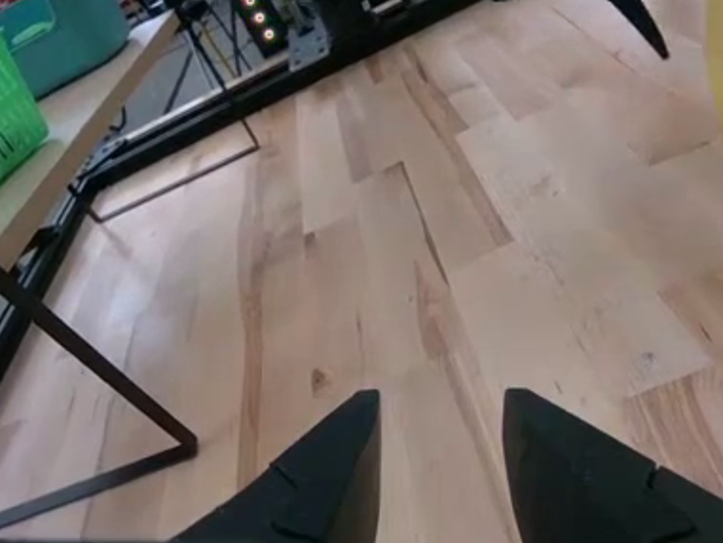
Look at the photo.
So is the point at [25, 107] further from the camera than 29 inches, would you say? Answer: Nope
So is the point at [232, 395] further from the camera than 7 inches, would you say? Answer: Yep
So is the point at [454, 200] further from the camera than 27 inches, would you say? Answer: Nope
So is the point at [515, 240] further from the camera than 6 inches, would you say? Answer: Yep
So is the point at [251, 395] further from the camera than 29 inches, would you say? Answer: Nope
